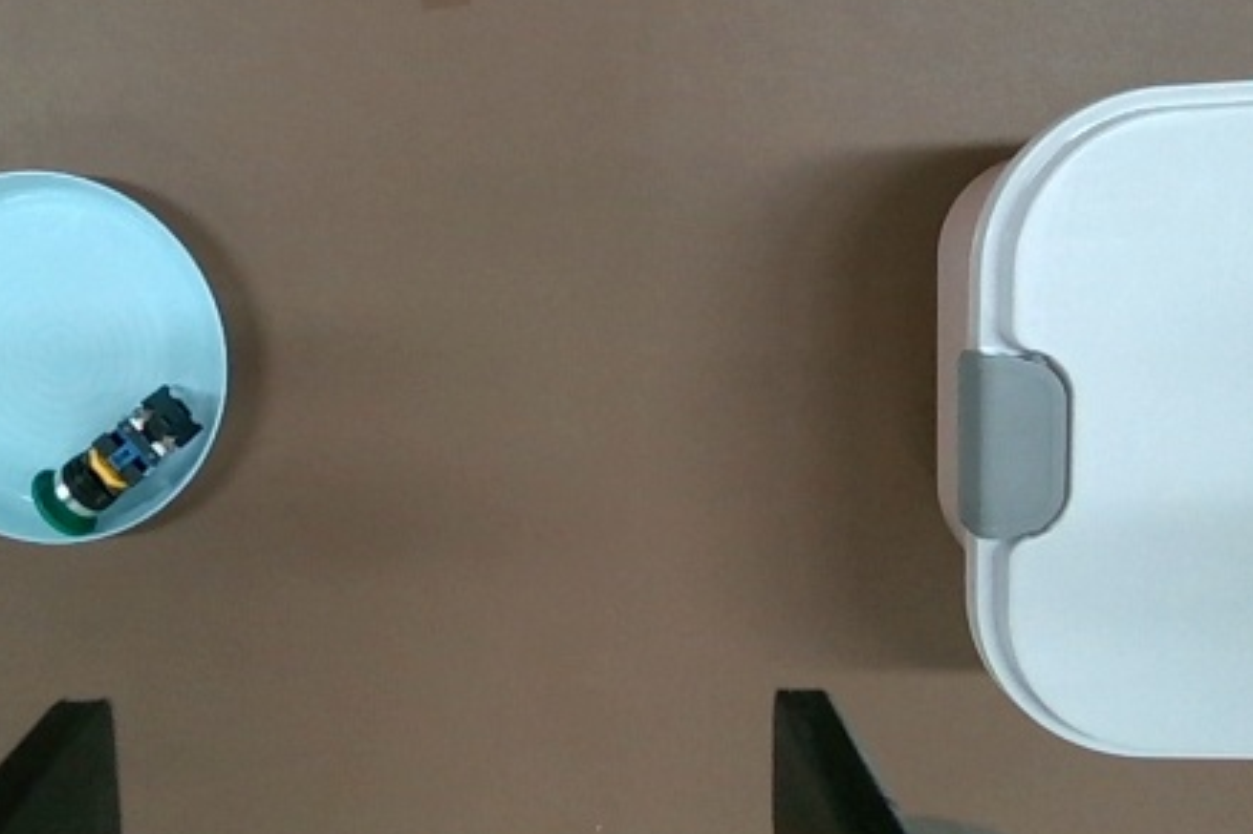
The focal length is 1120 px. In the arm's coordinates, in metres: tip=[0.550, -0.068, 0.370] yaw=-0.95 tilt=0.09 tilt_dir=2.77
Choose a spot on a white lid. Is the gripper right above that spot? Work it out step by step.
White lid: pixel (1205, 253)
Spot straight below the gripper: (558, 315)
Gap right in the picture: about 0.220 m
Gap up in the picture: about 0.043 m
Picture right, in the arm's axes = (cos(yaw), sin(yaw)) = (cos(-0.95), sin(-0.95)) = (0.582, -0.813)
Picture up, in the arm's axes = (-sin(yaw), cos(yaw)) = (0.813, 0.582)
Move = gap right * picture right + gap up * picture up = 0.220 * (0.582, -0.813) + 0.043 * (0.813, 0.582) = (0.163, -0.154) m
Goal = tip + move = (0.550, -0.068) + (0.163, -0.154) = (0.713, -0.222) m
Length of the move = sqrt(0.163^2 + (-0.154)^2) = 0.224 m
Lined up (within 0.02 m)? 0.224 >= 0.02, so no
